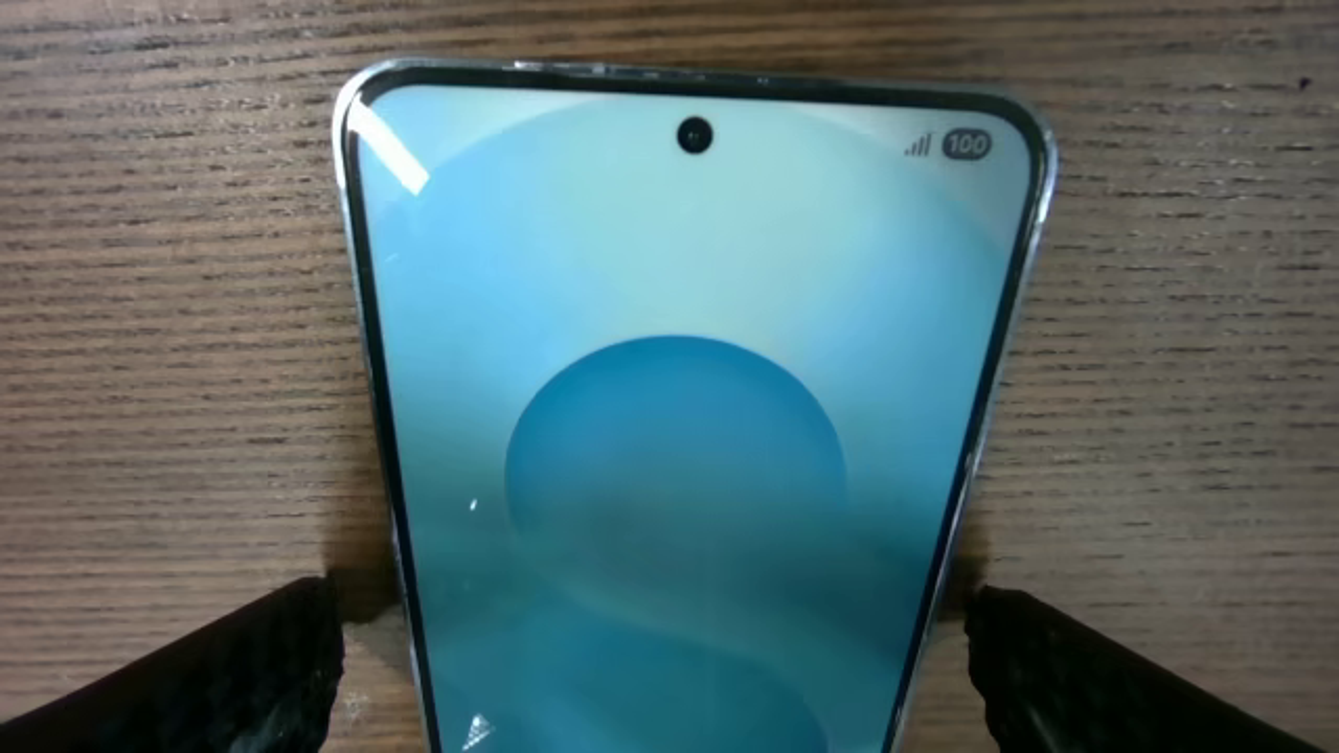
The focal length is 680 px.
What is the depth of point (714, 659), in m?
0.10
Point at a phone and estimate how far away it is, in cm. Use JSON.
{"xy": [691, 262], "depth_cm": 7.6}
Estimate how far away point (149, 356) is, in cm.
8.4
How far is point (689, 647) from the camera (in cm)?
9.7
